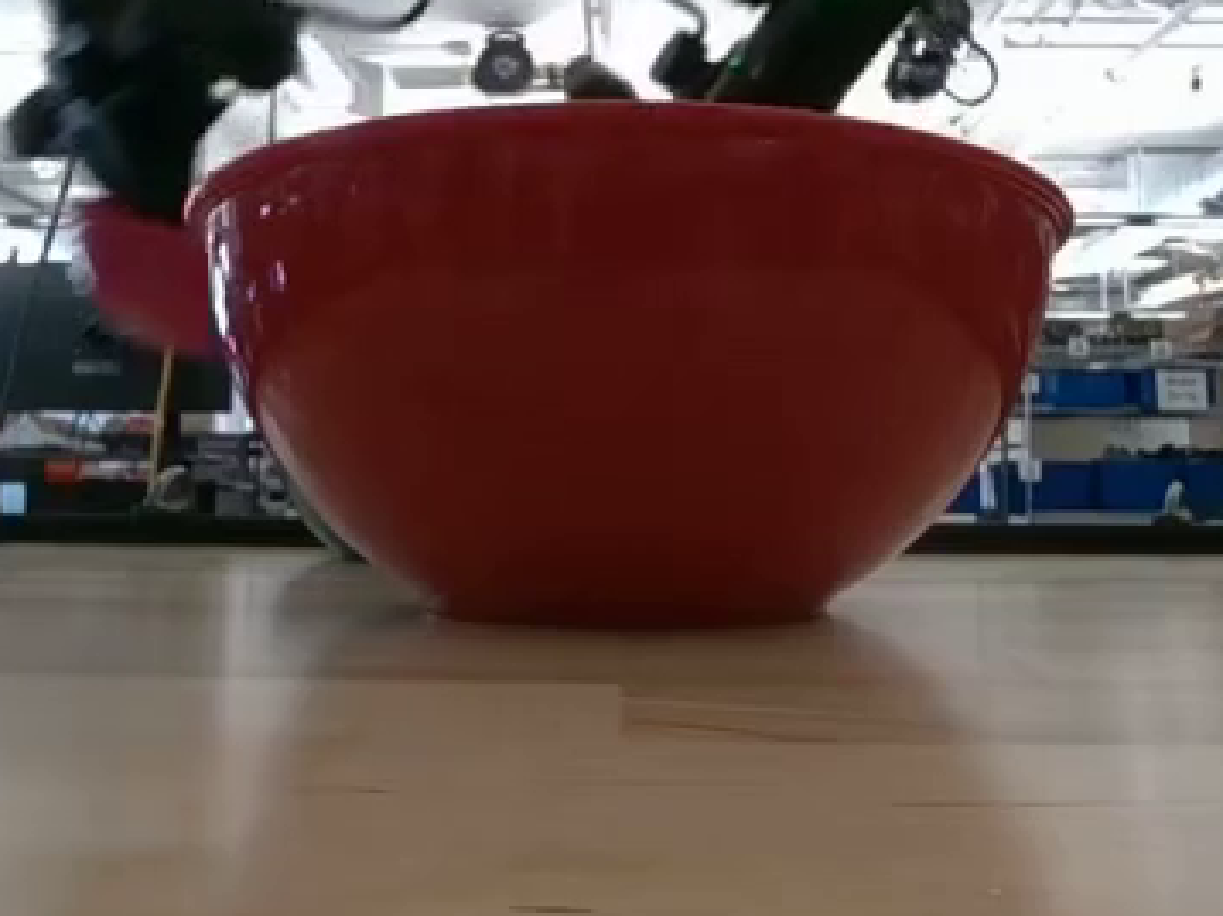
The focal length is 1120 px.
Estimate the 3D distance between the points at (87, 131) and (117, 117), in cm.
3.2
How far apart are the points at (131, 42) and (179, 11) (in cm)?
2.4
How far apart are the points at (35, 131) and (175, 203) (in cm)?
9.0
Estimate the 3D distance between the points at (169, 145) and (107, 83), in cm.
3.7
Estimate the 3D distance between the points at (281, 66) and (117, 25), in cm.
11.2
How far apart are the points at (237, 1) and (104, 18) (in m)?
0.076
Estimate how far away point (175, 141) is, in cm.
49.5
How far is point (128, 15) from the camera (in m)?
0.424
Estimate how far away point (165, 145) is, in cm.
49.2
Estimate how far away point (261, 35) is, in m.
0.442
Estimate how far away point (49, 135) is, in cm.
55.6
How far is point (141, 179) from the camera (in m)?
0.481
